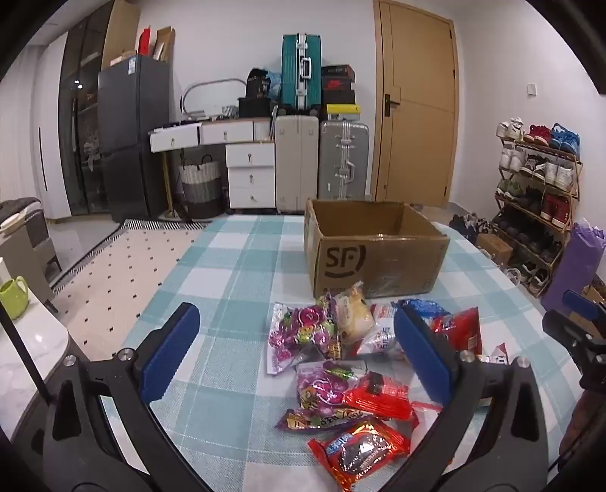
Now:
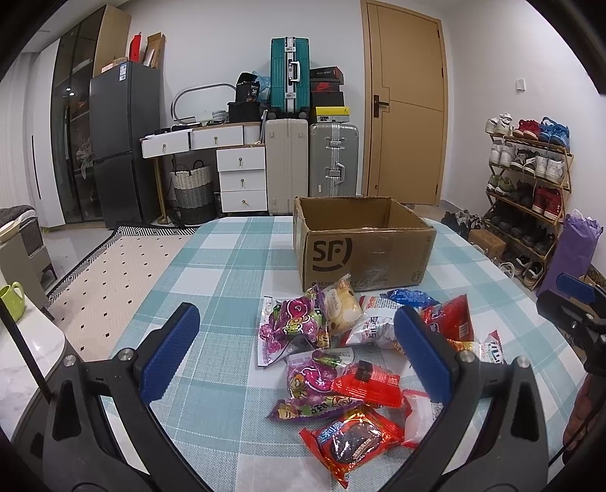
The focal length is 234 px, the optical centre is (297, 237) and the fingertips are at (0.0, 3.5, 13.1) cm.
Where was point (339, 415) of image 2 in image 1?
[349, 427]
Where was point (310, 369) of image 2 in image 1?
[321, 381]
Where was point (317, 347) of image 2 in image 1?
[329, 357]
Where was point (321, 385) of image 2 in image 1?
[332, 398]
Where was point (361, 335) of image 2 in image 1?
[373, 346]
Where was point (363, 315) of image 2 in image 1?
[375, 325]
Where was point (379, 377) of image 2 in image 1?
[390, 390]
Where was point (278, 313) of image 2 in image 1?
[288, 320]
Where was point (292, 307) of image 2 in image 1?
[303, 315]
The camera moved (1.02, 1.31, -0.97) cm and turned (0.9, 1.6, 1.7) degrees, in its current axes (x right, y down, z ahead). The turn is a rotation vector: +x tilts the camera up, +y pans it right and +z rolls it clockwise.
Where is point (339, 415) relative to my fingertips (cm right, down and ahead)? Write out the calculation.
Match in image 1: (349, 427)
Lens distortion: too large to triangulate
Depth by eye ≈ 17.7 cm
Right of the camera ≈ 4.2 cm
Down from the camera ≈ 17.5 cm
From the fingertips = (right, down, depth) − fingertips = (4.2, 17.5, 17.7) − (0.0, 3.5, 13.1) = (4.2, 14.0, 4.6) cm
Would the fingertips close on that exact spot? no
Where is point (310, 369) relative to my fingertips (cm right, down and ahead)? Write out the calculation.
Match in image 1: (321, 381)
Lens distortion: too large to triangulate
Depth by eye ≈ 20.9 cm
Right of the camera ≈ 1.3 cm
Down from the camera ≈ 13.4 cm
From the fingertips = (right, down, depth) − fingertips = (1.3, 13.4, 20.9) − (0.0, 3.5, 13.1) = (1.3, 9.9, 7.8) cm
Would the fingertips close on that exact spot? no
